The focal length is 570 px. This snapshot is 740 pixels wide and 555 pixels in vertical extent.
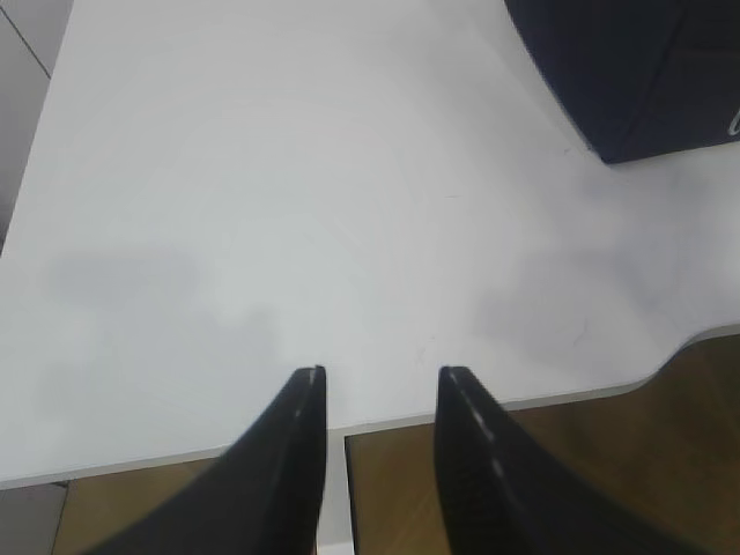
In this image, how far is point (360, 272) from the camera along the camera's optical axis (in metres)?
0.32

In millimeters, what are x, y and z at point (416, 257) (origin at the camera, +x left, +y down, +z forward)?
(-26, -1, 321)

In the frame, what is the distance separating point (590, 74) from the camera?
33.4 cm

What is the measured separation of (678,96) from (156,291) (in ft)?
0.98

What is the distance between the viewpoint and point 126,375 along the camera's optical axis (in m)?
0.30

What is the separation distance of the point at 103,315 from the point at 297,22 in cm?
26.1

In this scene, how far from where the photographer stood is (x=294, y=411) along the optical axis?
3.72 inches

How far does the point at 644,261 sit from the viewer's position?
1.011ft

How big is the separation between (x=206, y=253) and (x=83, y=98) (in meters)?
0.18

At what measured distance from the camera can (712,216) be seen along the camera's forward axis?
0.32 m

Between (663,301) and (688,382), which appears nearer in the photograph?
(663,301)

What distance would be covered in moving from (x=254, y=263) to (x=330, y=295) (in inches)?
1.97

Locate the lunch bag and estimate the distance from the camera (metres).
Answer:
(630, 69), 0.299 metres

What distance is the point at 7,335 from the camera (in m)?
0.31

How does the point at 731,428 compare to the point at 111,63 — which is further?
the point at 731,428

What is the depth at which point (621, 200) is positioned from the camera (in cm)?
33.1

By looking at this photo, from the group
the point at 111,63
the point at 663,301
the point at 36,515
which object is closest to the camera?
the point at 663,301

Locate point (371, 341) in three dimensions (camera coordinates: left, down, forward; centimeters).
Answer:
(-0.1, 4.3, 29.5)
